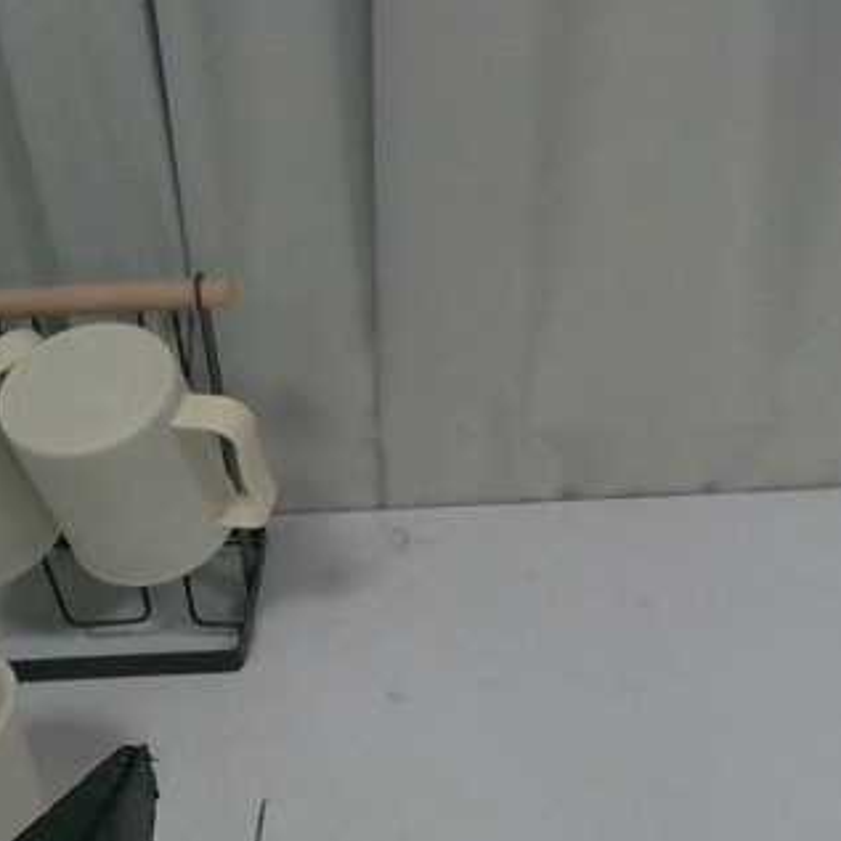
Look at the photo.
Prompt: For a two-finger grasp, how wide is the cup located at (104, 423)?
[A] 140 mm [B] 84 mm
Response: B

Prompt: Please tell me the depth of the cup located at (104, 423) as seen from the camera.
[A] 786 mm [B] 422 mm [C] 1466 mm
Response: B

